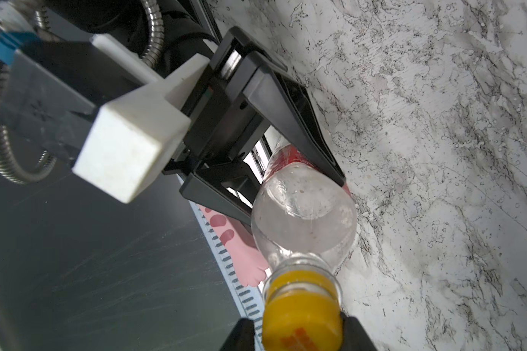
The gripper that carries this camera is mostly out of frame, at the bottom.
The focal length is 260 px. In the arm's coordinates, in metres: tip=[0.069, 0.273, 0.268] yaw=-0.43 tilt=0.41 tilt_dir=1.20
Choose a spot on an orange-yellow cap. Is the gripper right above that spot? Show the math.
Orange-yellow cap: pixel (301, 319)
Going straight down, the gripper lands at: (302, 335)
Error right in the picture ≈ 0.000 m
Error up in the picture ≈ 0.014 m
Picture right, in the arm's axes = (cos(yaw), sin(yaw)) = (cos(-0.43), sin(-0.43)) = (0.909, -0.417)
Picture up, in the arm's axes = (-sin(yaw), cos(yaw)) = (0.417, 0.909)
Move = error right * picture right + error up * picture up = 0.000 * (0.909, -0.417) + 0.014 * (0.417, 0.909) = (0.006, 0.013) m
New position = tip + move = (0.069, 0.273) + (0.006, 0.013) = (0.075, 0.286) m
Length of the move = sqrt(0.006^2 + 0.013^2) = 0.014 m
Lined up (within 0.02 m)? 0.014 < 0.02, so yes
